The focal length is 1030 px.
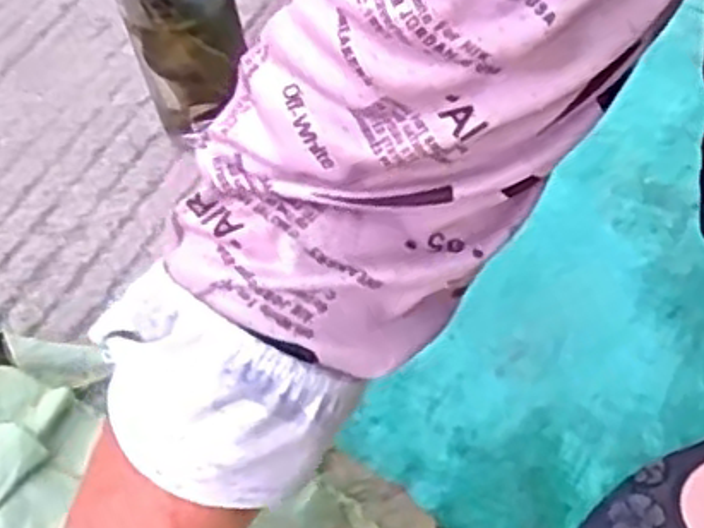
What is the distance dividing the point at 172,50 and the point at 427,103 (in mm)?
391

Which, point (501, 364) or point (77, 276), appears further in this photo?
point (77, 276)

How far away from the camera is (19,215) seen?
69.6cm

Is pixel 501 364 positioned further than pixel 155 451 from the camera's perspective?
Yes

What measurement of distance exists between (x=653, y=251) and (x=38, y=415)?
14.39 inches

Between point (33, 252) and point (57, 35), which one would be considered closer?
point (33, 252)

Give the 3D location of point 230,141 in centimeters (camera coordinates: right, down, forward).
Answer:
(-3.7, -3.8, 31.4)

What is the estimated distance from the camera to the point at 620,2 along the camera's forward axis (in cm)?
25.0

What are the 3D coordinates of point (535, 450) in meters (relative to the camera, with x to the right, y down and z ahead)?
(0.100, 0.101, 0.561)

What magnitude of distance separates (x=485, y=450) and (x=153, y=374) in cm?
28.7

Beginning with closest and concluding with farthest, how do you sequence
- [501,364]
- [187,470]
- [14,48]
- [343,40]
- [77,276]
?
[343,40], [187,470], [501,364], [77,276], [14,48]

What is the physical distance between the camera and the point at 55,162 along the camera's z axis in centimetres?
71.8

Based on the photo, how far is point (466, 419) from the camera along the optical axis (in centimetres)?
57.8

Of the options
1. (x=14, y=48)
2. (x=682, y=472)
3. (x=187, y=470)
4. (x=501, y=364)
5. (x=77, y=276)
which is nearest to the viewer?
(x=187, y=470)

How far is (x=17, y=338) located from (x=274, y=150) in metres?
0.379

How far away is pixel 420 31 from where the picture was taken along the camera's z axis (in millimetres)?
255

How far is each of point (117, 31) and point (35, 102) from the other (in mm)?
84

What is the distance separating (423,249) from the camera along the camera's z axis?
335 mm

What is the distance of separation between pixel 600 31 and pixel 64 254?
0.488 m

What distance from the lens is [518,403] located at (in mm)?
580

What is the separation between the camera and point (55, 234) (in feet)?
2.238

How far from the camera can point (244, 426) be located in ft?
1.057

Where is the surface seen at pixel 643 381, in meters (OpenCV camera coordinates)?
(0.165, 0.066, 0.578)
